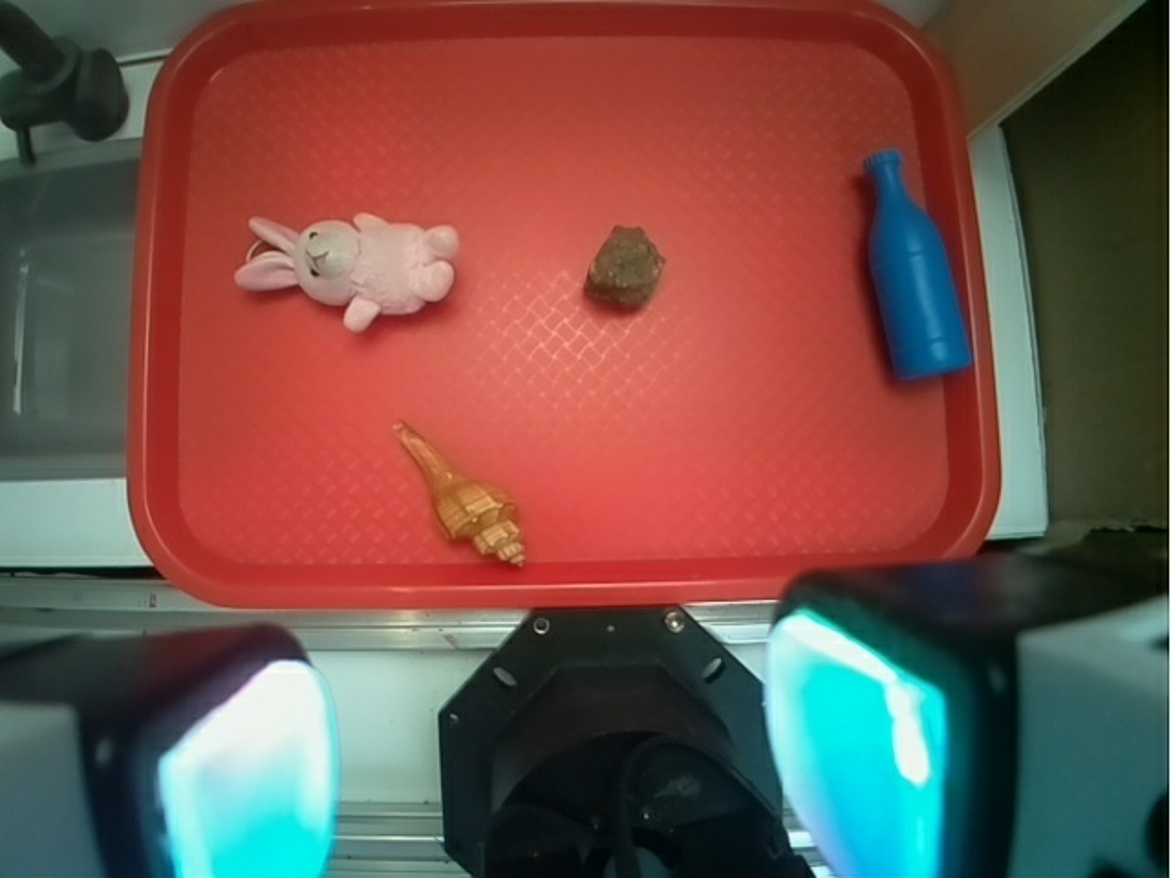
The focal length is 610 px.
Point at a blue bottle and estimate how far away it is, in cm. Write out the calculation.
Pixel: (915, 273)
Edge pixels: (869, 273), (946, 255)
Span in pixels = sqrt((946 - 869)**2 + (273 - 255)**2) = 79 px
True span ~ 3.5 cm
Depth = focal length * true span / span in pixels = 610 * 3.5 / 79 = 27.0 cm
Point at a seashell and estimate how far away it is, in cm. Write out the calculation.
Pixel: (467, 500)
Edge pixels: (439, 522), (470, 479)
Span in pixels = sqrt((470 - 439)**2 + (522 - 479)**2) = 53 px
True span ~ 2.3 cm
Depth = focal length * true span / span in pixels = 610 * 2.3 / 53 = 26.5 cm
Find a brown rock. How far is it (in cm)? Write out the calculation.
Pixel: (626, 269)
Edge pixels: (608, 306), (645, 232)
Span in pixels = sqrt((645 - 608)**2 + (306 - 232)**2) = 83 px
True span ~ 3.6 cm
Depth = focal length * true span / span in pixels = 610 * 3.6 / 83 = 26.5 cm
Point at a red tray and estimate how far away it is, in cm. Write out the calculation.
Pixel: (569, 569)
Edge pixels: (132, 305), (987, 305)
Span in pixels = 987 - 132 = 855 px
True span ~ 40.2 cm
Depth = focal length * true span / span in pixels = 610 * 40.2 / 855 = 28.7 cm
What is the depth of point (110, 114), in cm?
28.3
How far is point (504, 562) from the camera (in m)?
0.280
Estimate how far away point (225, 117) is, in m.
0.290
